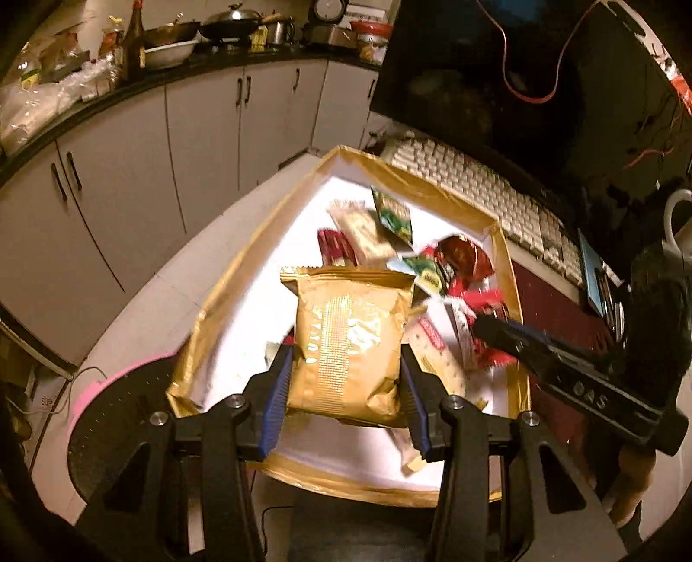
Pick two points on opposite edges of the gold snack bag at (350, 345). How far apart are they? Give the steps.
Actual size ≈ 4.3 cm
Opposite edges: (295, 342), (400, 348)
Apparent size = √((400 − 295)² + (348 − 342)²) = 105 px
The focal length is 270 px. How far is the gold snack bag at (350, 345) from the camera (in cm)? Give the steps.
Distance = focal length × actual size ÷ apparent size = 270 × 4.3 ÷ 105 = 11.1 cm
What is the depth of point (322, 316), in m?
0.107
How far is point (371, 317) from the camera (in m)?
0.109
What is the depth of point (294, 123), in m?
1.281
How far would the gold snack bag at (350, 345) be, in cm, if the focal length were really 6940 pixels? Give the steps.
Distance = focal length × actual size ÷ apparent size = 6940 × 4.3 ÷ 105 = 284.2 cm
